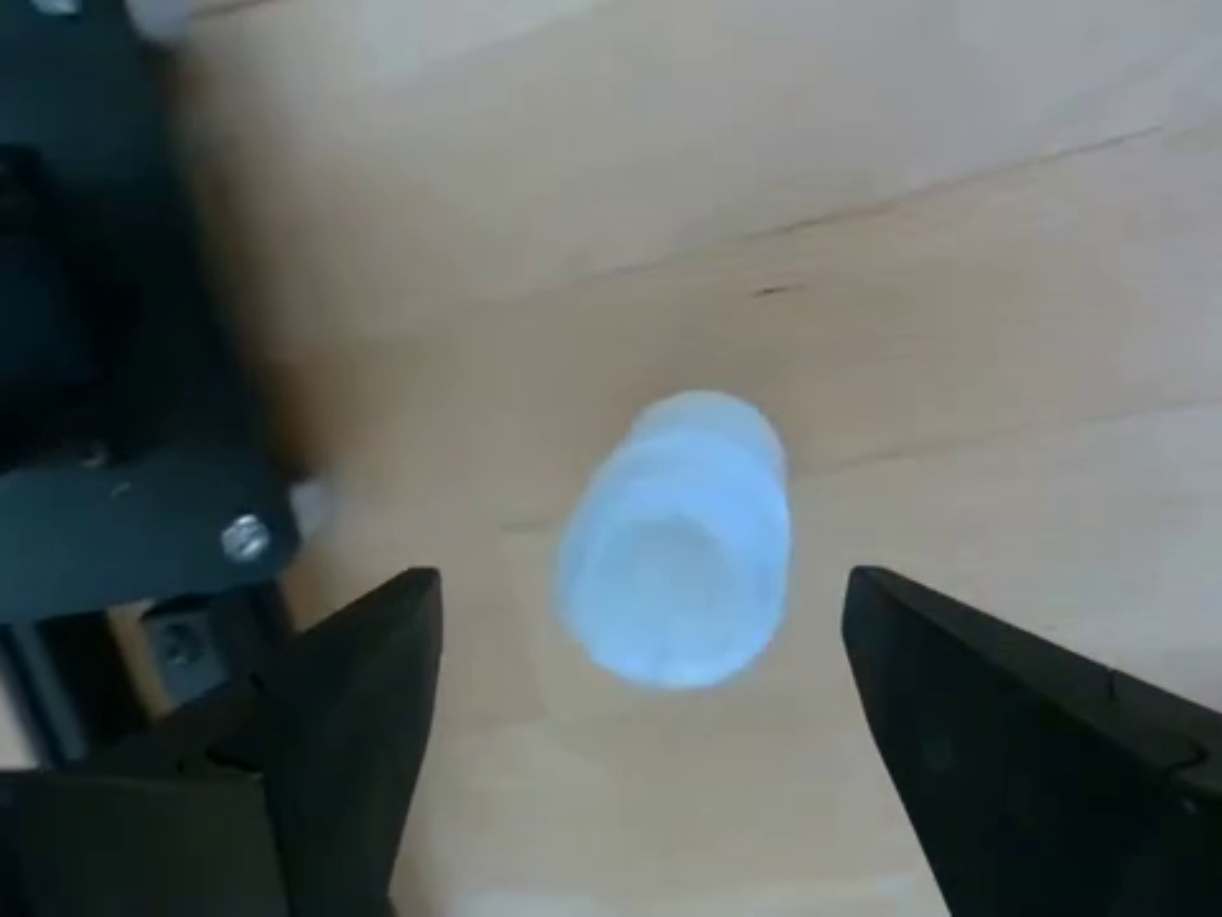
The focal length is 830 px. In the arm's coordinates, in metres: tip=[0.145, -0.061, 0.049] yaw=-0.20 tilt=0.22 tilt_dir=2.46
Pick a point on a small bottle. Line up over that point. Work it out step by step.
Small bottle: pixel (678, 543)
Going straight down, the gripper lands at: (636, 599)
Offset right in the picture ≈ 0.006 m
Offset up in the picture ≈ 0.007 m
Picture right, in the arm's axes = (cos(yaw), sin(yaw)) = (cos(-0.20), sin(-0.20)) = (0.980, -0.199)
Picture up, in the arm's axes = (-sin(yaw), cos(yaw)) = (0.199, 0.980)
Move = offset right × picture right + offset up × picture up = 0.006 × (0.980, -0.199) + 0.007 × (0.199, 0.980) = (0.007, 0.006) m
New position = tip + move = (0.145, -0.061) + (0.007, 0.006) = (0.152, -0.055) m
Length of the move = √(0.007² + 0.006²) = 0.009 m
Lined up already (within 0.02 m)? 0.009 < 0.02, so yes
